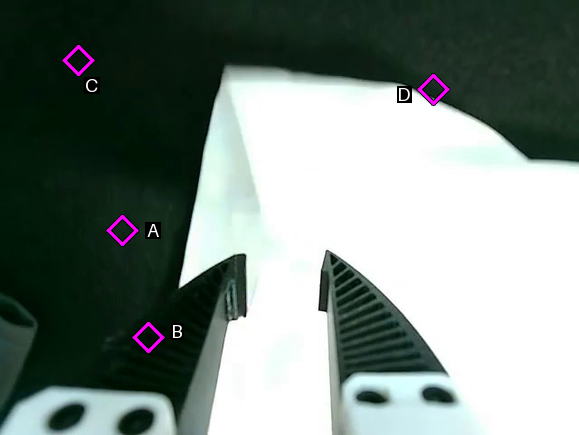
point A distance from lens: 17 cm.
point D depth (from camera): 17 cm.
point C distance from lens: 15 cm.
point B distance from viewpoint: 9 cm.
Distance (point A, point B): 9 cm.
